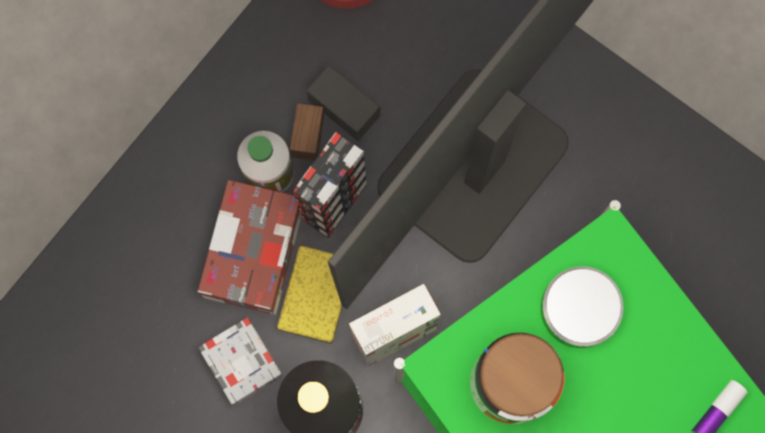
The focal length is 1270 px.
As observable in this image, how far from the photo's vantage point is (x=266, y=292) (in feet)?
5.15

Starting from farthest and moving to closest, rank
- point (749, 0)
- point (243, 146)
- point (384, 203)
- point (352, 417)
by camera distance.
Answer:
1. point (749, 0)
2. point (243, 146)
3. point (352, 417)
4. point (384, 203)

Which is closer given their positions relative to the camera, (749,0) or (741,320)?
(741,320)

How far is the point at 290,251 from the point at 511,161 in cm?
30.9

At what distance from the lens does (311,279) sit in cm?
160.9

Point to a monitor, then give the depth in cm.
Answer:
(458, 136), 130.8 cm

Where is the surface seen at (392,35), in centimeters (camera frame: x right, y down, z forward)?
(1.4, -24.1, 169.8)

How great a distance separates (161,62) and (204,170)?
41.96 inches

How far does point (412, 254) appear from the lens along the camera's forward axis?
1.64 meters

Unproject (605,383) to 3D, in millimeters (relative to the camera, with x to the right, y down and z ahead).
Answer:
(240, 180, 1368)

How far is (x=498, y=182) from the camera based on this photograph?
5.405 ft

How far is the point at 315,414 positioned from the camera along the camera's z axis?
1.32 metres

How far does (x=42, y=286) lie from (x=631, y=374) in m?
0.76

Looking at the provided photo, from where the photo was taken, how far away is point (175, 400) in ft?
5.27

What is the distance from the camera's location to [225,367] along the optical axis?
158.5 centimetres

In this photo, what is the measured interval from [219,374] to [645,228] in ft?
1.89

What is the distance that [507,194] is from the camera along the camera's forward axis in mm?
1644
